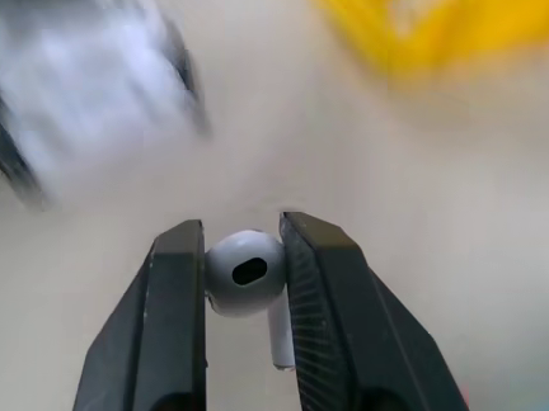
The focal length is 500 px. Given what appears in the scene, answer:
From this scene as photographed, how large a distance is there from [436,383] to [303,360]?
2.2 centimetres

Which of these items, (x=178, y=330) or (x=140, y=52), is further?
(x=140, y=52)

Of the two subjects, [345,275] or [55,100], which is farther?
[55,100]

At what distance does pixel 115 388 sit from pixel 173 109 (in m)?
0.106

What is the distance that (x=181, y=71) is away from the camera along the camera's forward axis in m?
0.153

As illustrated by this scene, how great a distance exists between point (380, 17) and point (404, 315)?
0.972 feet

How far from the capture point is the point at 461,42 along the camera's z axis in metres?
0.364

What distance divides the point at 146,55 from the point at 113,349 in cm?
10.2

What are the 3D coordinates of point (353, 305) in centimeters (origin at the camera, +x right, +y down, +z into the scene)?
(1.0, 1.3, 7.0)

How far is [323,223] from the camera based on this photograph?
91mm

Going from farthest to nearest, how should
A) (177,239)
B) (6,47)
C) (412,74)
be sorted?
(412,74)
(6,47)
(177,239)

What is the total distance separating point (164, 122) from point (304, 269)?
0.282 feet

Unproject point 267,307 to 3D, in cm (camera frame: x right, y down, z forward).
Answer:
(-0.2, 2.0, 10.3)

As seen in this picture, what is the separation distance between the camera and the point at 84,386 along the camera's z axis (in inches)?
2.42

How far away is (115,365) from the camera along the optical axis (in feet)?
0.204

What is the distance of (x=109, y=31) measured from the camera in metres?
0.137

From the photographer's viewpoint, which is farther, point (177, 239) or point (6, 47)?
point (6, 47)

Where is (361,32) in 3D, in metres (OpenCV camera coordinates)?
(0.059, -0.119, 0.349)

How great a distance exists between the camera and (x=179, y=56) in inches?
6.03

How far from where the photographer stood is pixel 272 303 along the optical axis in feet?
0.332

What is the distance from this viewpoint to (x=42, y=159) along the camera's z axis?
143 mm

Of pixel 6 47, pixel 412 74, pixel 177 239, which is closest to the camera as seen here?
pixel 177 239
